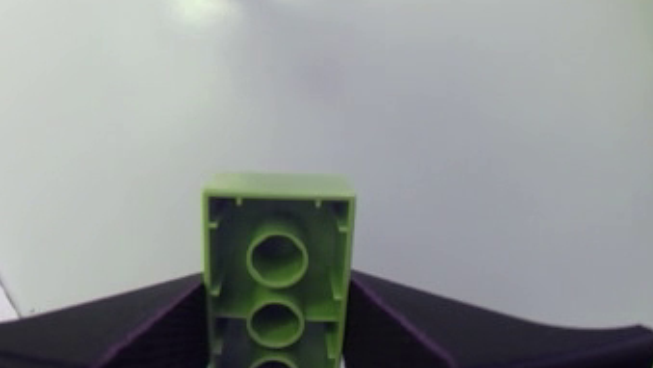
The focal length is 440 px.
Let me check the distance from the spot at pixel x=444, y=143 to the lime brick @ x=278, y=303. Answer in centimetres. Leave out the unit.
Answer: 13.8
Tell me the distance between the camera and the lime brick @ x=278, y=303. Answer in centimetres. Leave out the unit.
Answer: 9.7
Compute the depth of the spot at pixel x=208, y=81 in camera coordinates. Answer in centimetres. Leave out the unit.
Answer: 21.0
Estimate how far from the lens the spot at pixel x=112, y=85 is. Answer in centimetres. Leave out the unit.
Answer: 21.1
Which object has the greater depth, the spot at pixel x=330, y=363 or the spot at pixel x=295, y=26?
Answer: spot at pixel x=295, y=26
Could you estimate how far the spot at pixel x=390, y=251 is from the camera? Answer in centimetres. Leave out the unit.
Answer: 20.6
